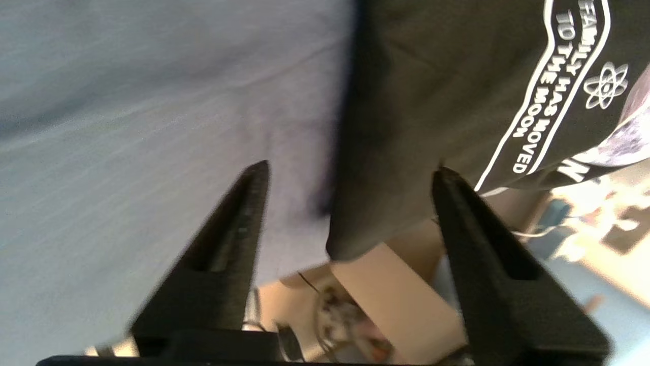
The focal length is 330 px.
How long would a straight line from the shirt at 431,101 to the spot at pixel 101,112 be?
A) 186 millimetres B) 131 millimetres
B) 131 millimetres
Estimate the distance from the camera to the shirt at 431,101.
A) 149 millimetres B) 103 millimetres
A) 149 millimetres
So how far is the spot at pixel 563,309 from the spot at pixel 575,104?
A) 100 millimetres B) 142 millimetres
B) 142 millimetres
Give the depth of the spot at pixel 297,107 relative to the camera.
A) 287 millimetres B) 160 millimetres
B) 160 millimetres
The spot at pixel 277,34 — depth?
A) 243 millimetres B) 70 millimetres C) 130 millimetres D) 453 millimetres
C) 130 millimetres
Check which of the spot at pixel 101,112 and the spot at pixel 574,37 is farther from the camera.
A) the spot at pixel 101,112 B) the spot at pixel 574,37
B) the spot at pixel 574,37
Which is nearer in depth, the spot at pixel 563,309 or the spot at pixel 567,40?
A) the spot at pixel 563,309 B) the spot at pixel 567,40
A) the spot at pixel 563,309
